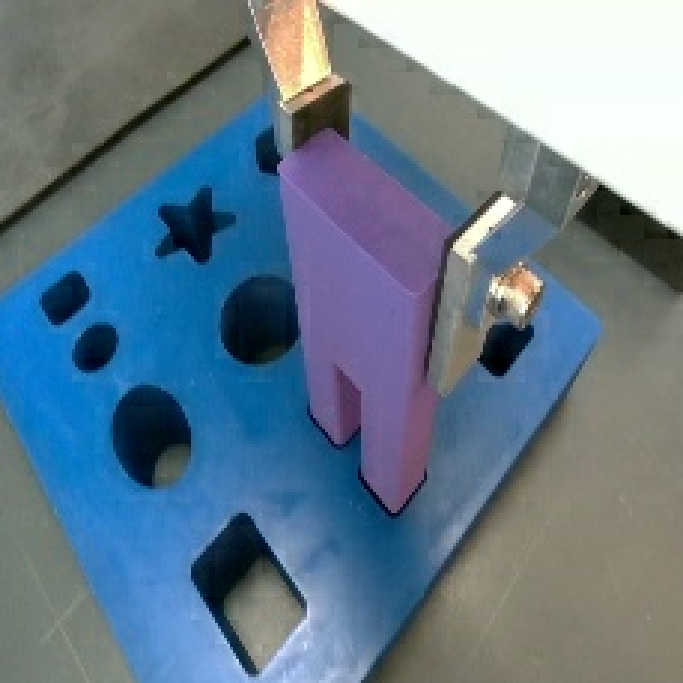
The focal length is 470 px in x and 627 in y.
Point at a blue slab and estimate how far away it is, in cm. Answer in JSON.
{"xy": [359, 571], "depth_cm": 18.5}
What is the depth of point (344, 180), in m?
0.141
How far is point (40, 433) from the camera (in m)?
0.212
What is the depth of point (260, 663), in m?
0.219
